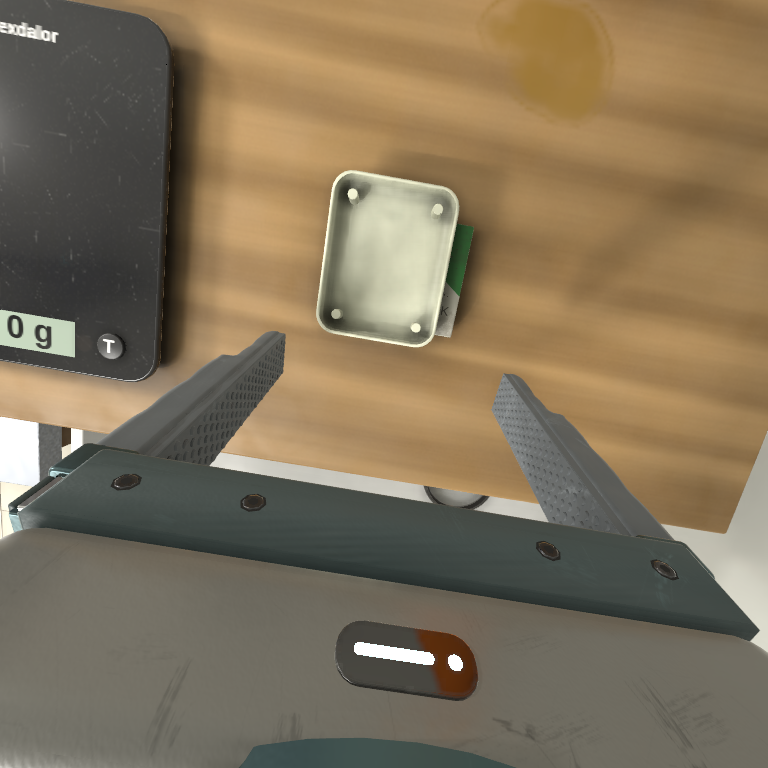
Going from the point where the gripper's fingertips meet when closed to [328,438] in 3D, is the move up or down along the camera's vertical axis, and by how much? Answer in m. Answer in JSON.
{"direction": "down", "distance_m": 0.048}

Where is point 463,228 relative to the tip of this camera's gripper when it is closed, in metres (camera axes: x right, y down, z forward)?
(0.045, -0.090, 0.019)

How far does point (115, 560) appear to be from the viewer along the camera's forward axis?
0.177 feet

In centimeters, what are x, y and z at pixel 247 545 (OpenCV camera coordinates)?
(-2.3, 2.7, 6.1)

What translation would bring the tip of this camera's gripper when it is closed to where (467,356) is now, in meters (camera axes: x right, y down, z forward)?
(0.056, -0.014, 0.057)

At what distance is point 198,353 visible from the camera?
0.266 metres

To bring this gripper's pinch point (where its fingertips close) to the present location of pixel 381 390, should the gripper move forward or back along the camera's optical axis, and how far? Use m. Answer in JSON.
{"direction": "forward", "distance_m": 0.063}

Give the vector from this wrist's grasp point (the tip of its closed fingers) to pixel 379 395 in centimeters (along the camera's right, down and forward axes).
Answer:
(-0.8, 1.5, 6.3)

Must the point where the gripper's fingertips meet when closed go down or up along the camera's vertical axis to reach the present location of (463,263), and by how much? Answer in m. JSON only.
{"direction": "up", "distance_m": 0.070}

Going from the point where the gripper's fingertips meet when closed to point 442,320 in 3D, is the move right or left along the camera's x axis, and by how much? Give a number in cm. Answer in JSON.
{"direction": "right", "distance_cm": 3.4}

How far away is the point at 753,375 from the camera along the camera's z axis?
26.6 centimetres

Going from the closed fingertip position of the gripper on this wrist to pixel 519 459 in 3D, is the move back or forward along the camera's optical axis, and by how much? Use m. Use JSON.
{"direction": "back", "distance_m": 0.043}

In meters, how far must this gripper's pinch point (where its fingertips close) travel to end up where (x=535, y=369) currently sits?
0.121

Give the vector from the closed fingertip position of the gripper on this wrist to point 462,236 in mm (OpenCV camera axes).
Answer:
(45, -86, 20)

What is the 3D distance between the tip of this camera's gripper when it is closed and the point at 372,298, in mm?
56

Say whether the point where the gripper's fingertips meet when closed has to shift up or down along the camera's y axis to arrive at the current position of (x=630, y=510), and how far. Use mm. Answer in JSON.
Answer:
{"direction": "down", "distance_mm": 44}

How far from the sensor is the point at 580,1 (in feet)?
0.723

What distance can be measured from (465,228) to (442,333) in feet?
0.217
